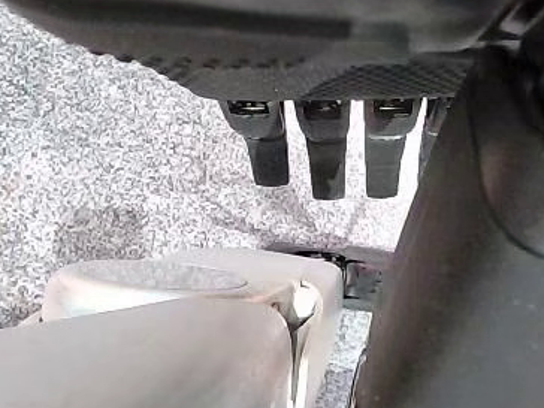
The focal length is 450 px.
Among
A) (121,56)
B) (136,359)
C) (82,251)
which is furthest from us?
(82,251)

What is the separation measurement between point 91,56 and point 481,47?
1.716 feet

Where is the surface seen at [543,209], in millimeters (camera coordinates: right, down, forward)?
(29, 1, 45)

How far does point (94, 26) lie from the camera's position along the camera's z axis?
0.202ft

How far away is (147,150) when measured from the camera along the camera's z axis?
0.502 metres

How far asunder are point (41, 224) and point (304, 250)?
0.256 m

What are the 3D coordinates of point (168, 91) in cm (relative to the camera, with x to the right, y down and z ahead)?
(-10.5, -11.5, 51.2)

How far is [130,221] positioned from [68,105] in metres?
0.135

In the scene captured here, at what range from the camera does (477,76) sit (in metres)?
0.058

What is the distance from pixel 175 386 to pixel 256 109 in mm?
78

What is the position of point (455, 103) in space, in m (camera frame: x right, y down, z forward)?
(0.026, -0.014, 0.062)

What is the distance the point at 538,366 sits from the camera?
5.4cm

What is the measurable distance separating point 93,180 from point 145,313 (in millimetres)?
382

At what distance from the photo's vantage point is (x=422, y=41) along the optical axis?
2.21 inches

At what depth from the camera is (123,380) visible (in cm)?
10.4

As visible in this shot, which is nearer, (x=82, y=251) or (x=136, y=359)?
(x=136, y=359)

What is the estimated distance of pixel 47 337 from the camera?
115 mm

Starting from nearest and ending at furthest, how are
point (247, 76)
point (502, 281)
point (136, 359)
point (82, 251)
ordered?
point (502, 281)
point (247, 76)
point (136, 359)
point (82, 251)

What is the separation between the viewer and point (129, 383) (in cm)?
10.3

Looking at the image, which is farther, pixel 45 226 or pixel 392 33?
pixel 45 226

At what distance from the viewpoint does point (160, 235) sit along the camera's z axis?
48.5cm

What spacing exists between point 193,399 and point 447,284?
7.6cm
